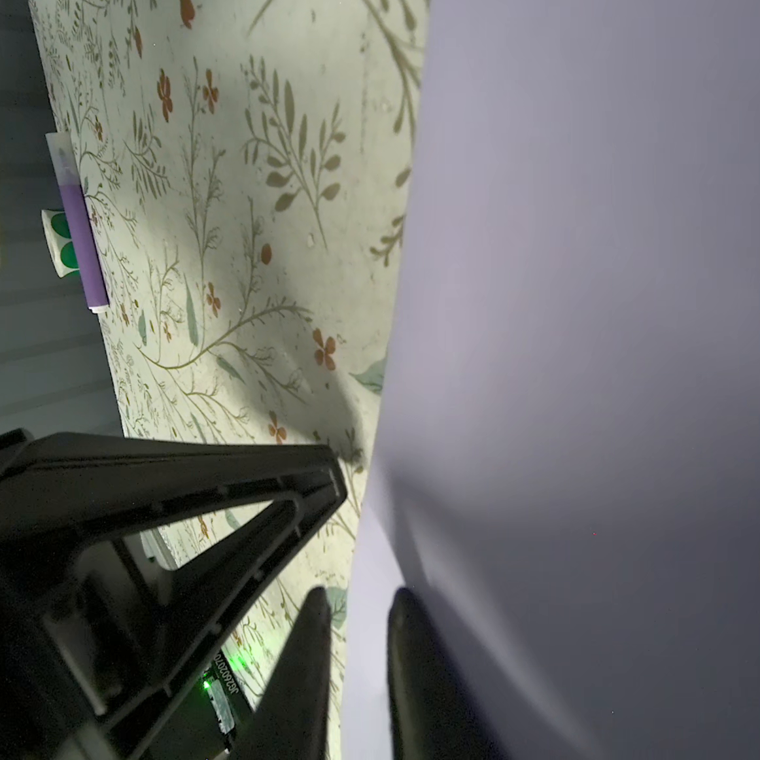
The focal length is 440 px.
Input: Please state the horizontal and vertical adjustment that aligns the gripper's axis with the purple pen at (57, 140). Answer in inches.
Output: left: 9.5in, then up: 3.1in
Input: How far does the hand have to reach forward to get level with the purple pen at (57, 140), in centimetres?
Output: around 31.3cm
